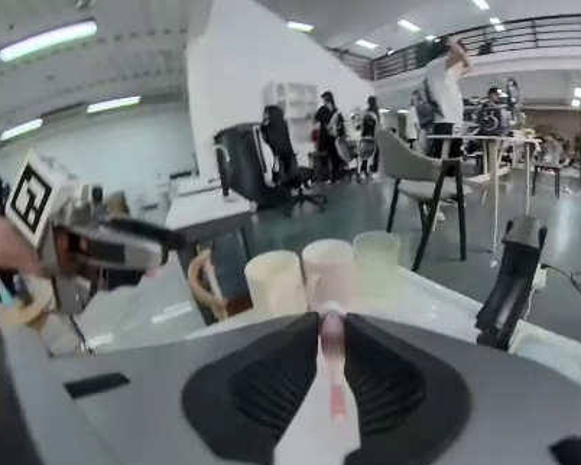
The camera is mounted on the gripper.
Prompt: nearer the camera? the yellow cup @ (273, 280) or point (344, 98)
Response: The yellow cup @ (273, 280).

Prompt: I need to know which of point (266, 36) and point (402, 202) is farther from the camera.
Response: Point (266, 36).

